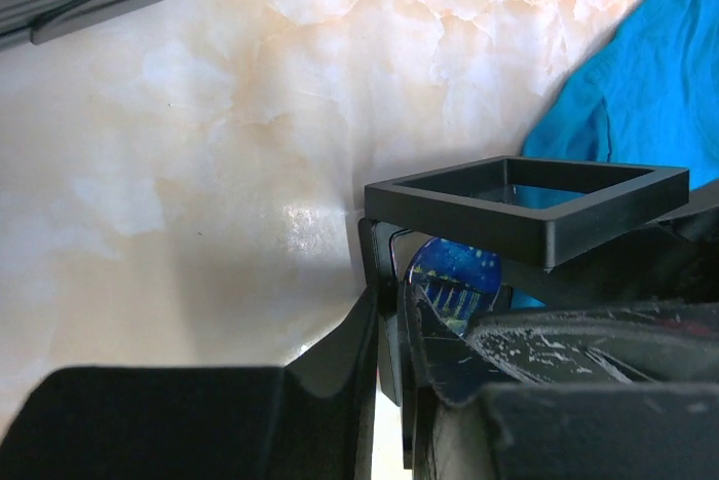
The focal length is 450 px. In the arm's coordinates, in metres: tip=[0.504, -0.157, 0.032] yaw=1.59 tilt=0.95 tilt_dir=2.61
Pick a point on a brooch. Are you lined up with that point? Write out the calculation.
Brooch: at (454, 280)
Where the gripper would land if it went straight down: (393, 296)
Offset right in the picture ≈ 0.023 m
Offset up in the picture ≈ 0.004 m
Picture right, in the arm's axes = (cos(yaw), sin(yaw)) = (cos(1.59), sin(1.59)) = (-0.019, 1.000)
Picture up, in the arm's axes = (-sin(yaw), cos(yaw)) = (-1.000, -0.019)
Move = offset right * picture right + offset up * picture up = 0.023 * (-0.019, 1.000) + 0.004 * (-1.000, -0.019) = (-0.004, 0.023) m
Target = tip + move = (0.504, -0.157) + (-0.004, 0.023) = (0.500, -0.134) m
Distance to move = sqrt((-0.004)^2 + 0.023^2) = 0.023 m
Lined up (within 0.02 m)? 0.023 >= 0.02, so no
